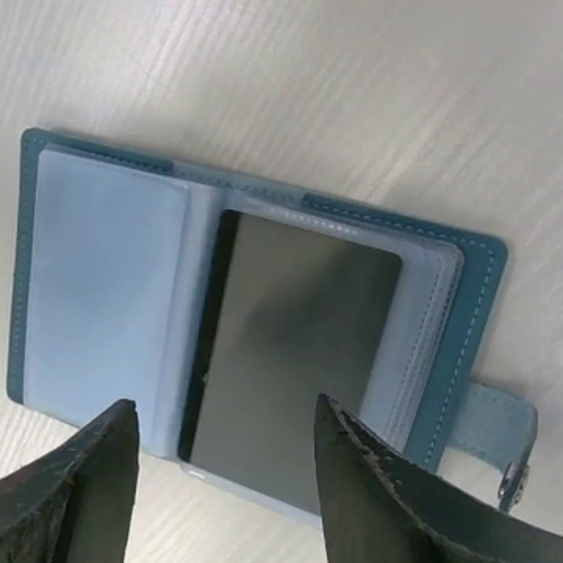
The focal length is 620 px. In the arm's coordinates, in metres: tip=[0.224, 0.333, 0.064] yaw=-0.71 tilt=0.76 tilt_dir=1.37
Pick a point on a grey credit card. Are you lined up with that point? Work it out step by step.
Grey credit card: pixel (299, 299)
Going straight down, the gripper lands at: (284, 368)
Gap right in the image ≈ 0.004 m
Gap up in the image ≈ 0.021 m
Image right, in the arm's axes = (cos(yaw), sin(yaw)) = (cos(-0.71), sin(-0.71)) = (0.758, -0.652)
Image up, in the arm's axes = (-sin(yaw), cos(yaw)) = (0.652, 0.758)
Move = gap right * image right + gap up * image up = 0.004 * (0.758, -0.652) + 0.021 * (0.652, 0.758) = (0.017, 0.013) m
Target = tip + move = (0.224, 0.333) + (0.017, 0.013) = (0.241, 0.346) m
Distance to move = sqrt(0.017^2 + 0.013^2) = 0.021 m
Lined up (within 0.02 m)? 0.021 >= 0.02, so no
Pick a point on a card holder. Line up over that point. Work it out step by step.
Card holder: pixel (114, 222)
Going straight down, the gripper lands at: (284, 368)
Gap right in the image ≈ -0.056 m
Gap up in the image ≈ 0.041 m
Image right, in the arm's axes = (cos(yaw), sin(yaw)) = (cos(-0.71), sin(-0.71)) = (0.758, -0.652)
Image up, in the arm's axes = (-sin(yaw), cos(yaw)) = (0.652, 0.758)
Move = gap right * image right + gap up * image up = -0.056 * (0.758, -0.652) + 0.041 * (0.652, 0.758) = (-0.016, 0.068) m
Target = tip + move = (0.224, 0.333) + (-0.016, 0.068) = (0.208, 0.401) m
Distance to move = sqrt((-0.016)^2 + 0.068^2) = 0.070 m
Lined up already (within 0.02 m)? 0.070 >= 0.02, so no
